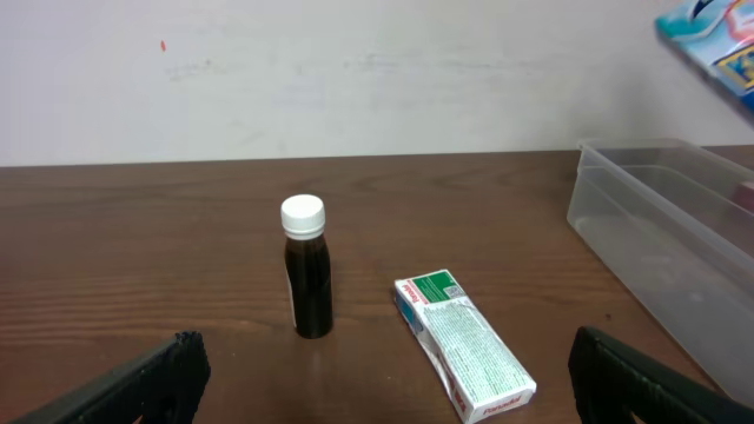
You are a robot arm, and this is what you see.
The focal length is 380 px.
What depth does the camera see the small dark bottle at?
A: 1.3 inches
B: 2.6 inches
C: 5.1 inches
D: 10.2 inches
D
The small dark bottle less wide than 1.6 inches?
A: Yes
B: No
A
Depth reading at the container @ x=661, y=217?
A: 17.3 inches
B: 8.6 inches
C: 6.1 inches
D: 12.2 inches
D
